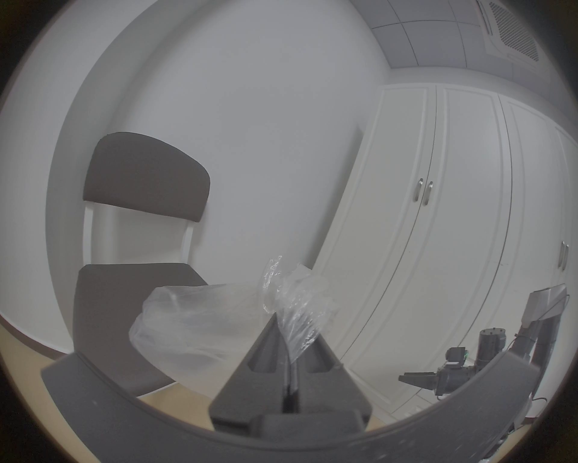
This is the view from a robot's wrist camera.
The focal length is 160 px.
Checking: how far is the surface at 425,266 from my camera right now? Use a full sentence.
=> The z-distance from the camera to the surface at 425,266 is 48.8 centimetres.
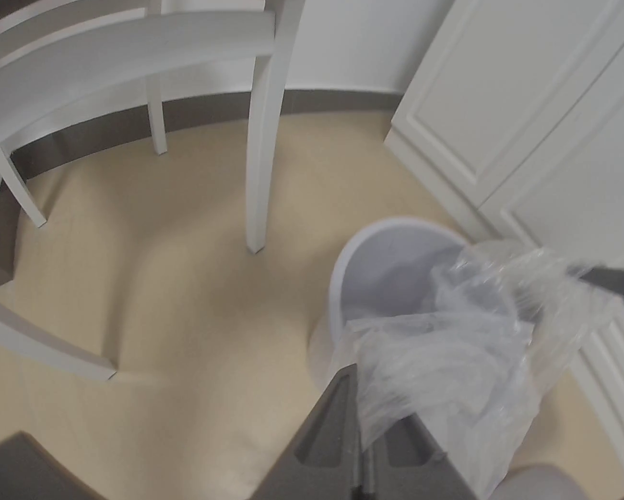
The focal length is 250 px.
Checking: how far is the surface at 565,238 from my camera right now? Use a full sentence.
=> The z-distance from the camera to the surface at 565,238 is 39.0 centimetres.
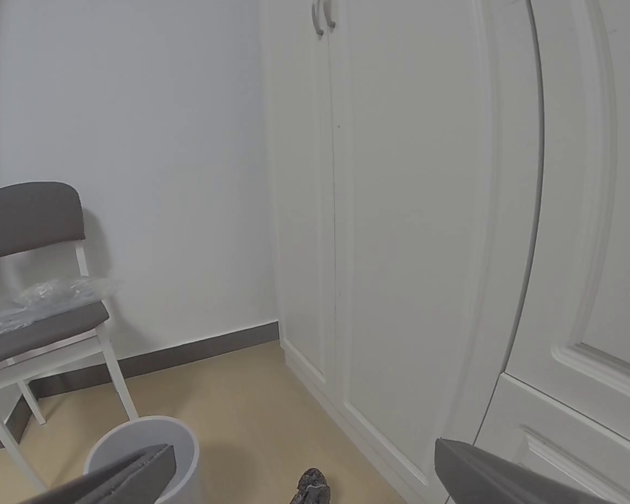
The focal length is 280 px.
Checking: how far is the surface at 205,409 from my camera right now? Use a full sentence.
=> The z-distance from the camera to the surface at 205,409 is 80.3 centimetres.
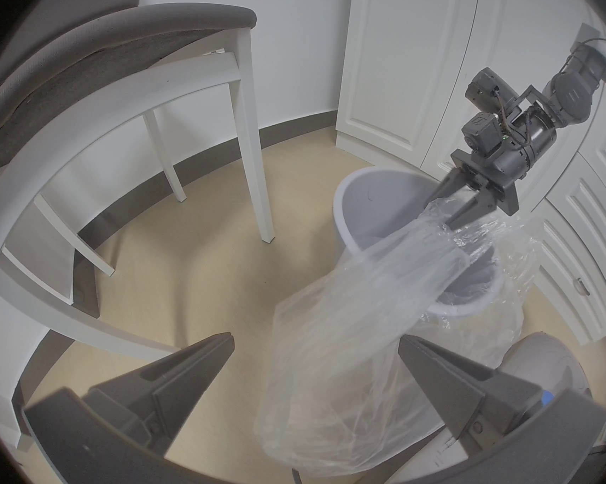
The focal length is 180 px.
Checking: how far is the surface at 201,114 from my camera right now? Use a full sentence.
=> The z-distance from the camera to the surface at 201,114 is 50.8 centimetres.
